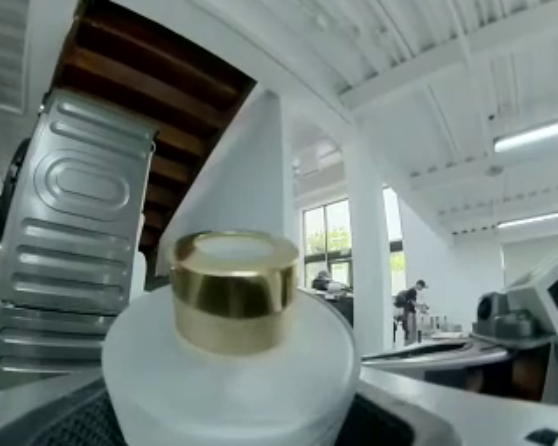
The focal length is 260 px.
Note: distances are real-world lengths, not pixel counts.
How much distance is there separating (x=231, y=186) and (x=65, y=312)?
4.647 ft

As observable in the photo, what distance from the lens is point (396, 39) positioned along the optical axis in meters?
1.59

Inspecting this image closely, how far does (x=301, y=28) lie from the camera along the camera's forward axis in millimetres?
1523

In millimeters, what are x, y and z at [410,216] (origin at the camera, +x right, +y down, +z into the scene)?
(3365, -205, 6697)

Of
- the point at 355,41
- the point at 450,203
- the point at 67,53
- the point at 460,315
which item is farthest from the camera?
the point at 460,315

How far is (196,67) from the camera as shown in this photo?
154.1cm

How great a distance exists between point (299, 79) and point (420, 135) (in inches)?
64.21

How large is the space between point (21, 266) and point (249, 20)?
159.5 centimetres

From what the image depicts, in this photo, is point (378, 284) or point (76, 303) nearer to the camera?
point (76, 303)

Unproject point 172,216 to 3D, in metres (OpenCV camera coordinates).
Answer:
(-0.971, -0.074, 2.283)

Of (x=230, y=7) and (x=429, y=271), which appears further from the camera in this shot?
(x=429, y=271)

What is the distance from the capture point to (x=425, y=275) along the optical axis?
6.12 meters

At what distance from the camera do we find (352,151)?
2282 millimetres

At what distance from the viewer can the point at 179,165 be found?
80.50 inches

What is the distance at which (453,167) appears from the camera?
3156mm

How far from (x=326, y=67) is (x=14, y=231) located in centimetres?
208.0

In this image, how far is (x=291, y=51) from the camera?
5.108 ft
